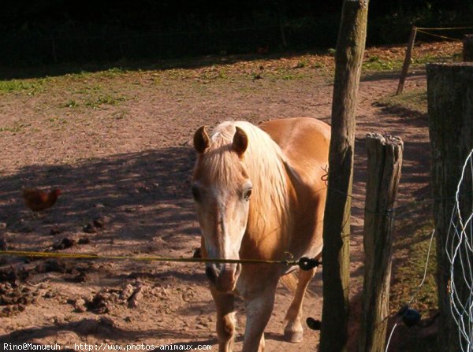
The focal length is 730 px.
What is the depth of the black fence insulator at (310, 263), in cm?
417.6
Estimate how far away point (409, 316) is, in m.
3.490
